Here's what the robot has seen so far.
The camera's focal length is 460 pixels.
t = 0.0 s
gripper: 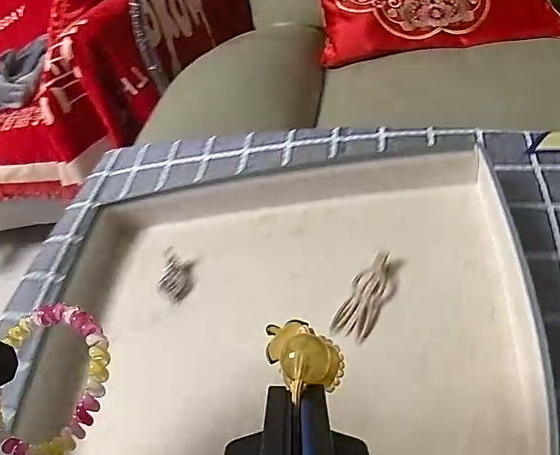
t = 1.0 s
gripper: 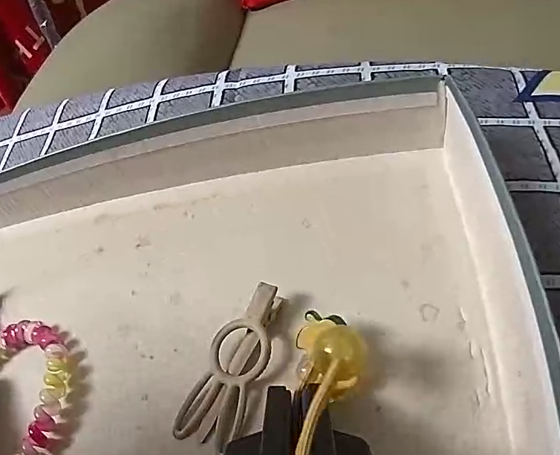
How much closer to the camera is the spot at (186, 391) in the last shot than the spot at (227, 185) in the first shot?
18.7 centimetres
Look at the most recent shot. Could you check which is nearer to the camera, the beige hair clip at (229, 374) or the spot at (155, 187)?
The beige hair clip at (229, 374)
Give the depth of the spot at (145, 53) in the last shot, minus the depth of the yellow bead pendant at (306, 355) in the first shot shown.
32.5 centimetres
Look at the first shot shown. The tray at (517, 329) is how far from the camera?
Approx. 21.1 centimetres
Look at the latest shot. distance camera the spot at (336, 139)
Approx. 17.7 centimetres
